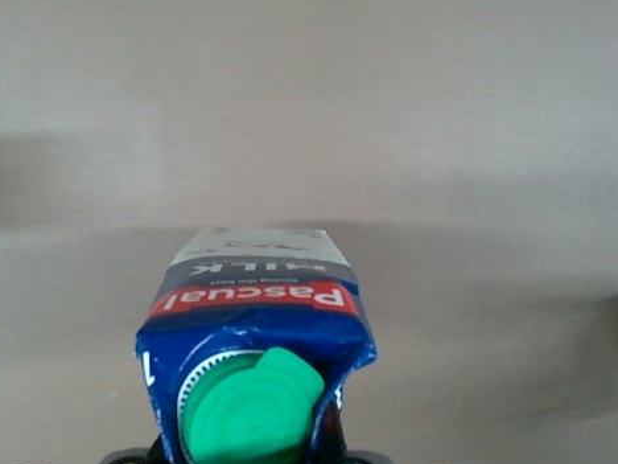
what is distance between the milk at pixel (259, 308) and the point at (172, 459)
Tell me briefly. The real-world distance between the milk at pixel (259, 308) and the point at (172, 459) is approximately 4.0cm.
what is distance between the point at (140, 311) and the point at (354, 235)
Tell me briefly. The real-world distance between the point at (140, 311) and the point at (354, 235) is approximately 19.2cm.
what is distance between the point at (29, 142) and the point at (227, 165)
Tell me briefly. The real-world distance between the point at (29, 142) and the point at (227, 165) is approximately 15.9cm.
